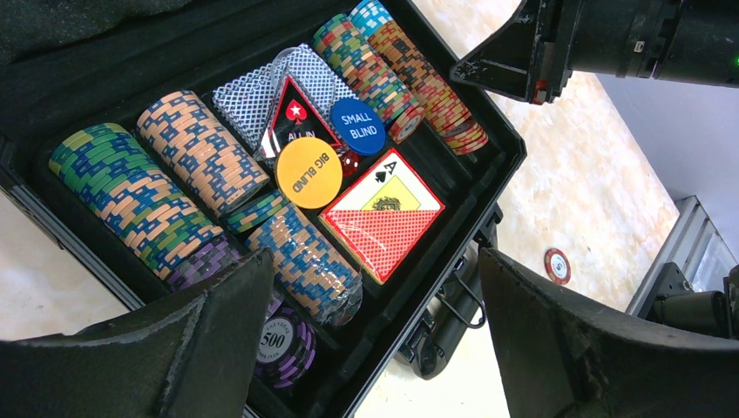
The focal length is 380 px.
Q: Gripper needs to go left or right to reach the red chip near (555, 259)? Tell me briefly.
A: Right, I think.
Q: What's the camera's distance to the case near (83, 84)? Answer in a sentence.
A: The case near (83, 84) sits about 18.1 cm away.
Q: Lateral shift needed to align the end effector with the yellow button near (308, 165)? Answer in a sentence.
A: My estimate is 4.4 cm to the left.
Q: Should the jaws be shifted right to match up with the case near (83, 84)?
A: No.
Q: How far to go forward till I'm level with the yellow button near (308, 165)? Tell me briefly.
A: 10.1 cm ahead.
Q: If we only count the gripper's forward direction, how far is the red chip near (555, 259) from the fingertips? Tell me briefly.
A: 14.1 cm or so.
